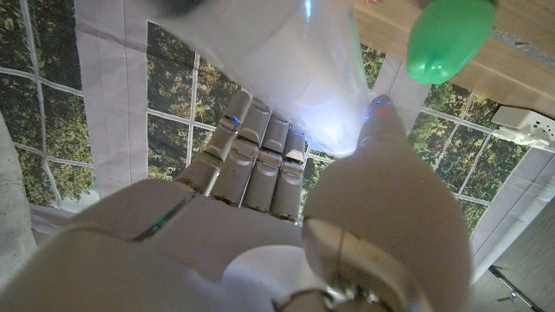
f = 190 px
depth to the point at [120, 113] - 51 cm
which farther the point at [363, 21] vs the point at [65, 135] - the point at [65, 135]
the point at [191, 78] observed depth - 48 cm
farther object (the point at [498, 278] | the point at [494, 199]) - the point at [498, 278]
depth of the point at [470, 213] - 66 cm
line length the point at [363, 21] to the point at [498, 278] - 213 cm
